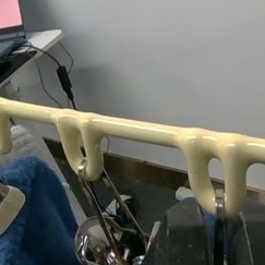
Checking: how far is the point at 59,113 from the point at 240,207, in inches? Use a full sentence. Going straight from the point at 59,113 to the point at 240,207 covers 2.0 in.
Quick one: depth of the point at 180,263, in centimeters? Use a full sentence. Along the camera's viewing axis, the point at 180,263 is 6.8 cm out.
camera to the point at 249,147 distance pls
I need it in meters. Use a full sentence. In camera coordinates, the point at 249,147 has a depth of 0.082 m.
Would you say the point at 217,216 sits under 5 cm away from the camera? no
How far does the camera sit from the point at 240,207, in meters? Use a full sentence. Along the camera's viewing axis, the point at 240,207 is 0.083 m out.
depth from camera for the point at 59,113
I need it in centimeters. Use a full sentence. The point at 59,113 has a depth from the camera of 10.8 cm.
